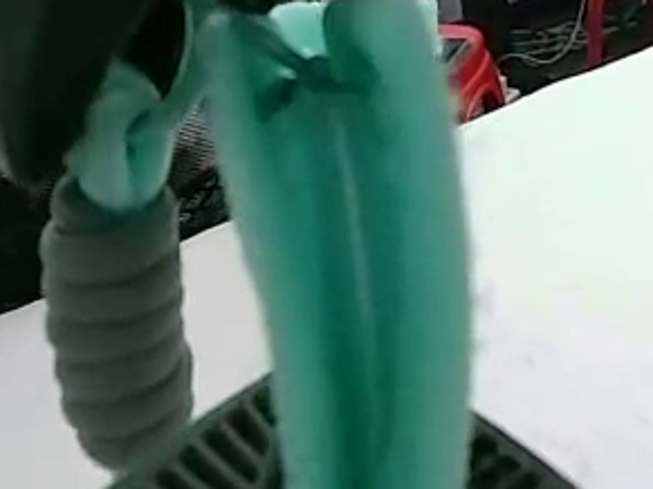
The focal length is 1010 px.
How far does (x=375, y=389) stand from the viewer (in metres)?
0.098

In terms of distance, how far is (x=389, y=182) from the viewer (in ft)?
0.309

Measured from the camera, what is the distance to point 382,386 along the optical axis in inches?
3.87

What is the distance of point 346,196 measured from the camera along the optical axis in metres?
0.095

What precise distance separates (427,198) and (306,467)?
0.029m

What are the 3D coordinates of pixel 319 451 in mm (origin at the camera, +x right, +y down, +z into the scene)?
(-1, 20, 99)

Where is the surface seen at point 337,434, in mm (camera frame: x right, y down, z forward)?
(1, 18, 99)

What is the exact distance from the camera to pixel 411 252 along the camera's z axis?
0.313 feet

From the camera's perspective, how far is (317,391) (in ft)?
0.324

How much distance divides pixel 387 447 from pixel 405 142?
0.029 meters

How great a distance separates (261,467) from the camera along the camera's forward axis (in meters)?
0.108

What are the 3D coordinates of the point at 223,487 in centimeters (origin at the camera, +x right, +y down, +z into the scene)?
(-1.0, 2.4, 10.5)

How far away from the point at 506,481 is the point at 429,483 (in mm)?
13

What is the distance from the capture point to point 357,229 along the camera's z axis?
0.314 ft

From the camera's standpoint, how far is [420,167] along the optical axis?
0.094 m
